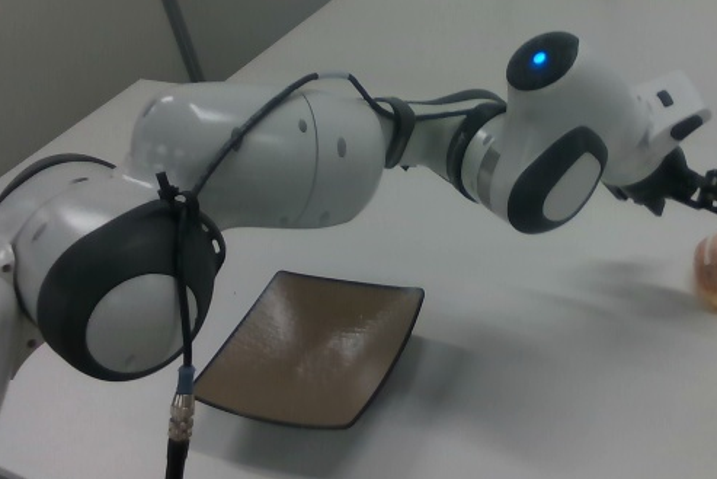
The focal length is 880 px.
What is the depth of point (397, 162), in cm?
83.2
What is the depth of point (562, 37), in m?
0.782
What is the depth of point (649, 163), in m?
0.856
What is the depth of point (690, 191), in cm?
91.9
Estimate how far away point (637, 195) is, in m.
0.911
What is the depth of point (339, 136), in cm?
64.1
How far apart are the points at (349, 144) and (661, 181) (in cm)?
38.2
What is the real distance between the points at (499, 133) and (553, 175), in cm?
7.0
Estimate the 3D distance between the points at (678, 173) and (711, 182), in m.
0.035
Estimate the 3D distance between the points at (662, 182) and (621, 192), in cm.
11.6
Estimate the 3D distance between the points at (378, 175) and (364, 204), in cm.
2.5
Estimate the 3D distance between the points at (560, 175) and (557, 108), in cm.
5.9
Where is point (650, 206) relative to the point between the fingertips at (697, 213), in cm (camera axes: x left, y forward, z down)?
5.0, 1.1, -0.8
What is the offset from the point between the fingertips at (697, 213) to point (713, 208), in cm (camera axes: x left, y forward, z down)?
0.5, -7.1, -0.9
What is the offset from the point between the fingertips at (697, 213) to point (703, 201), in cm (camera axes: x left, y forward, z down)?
1.7, -7.4, -1.7
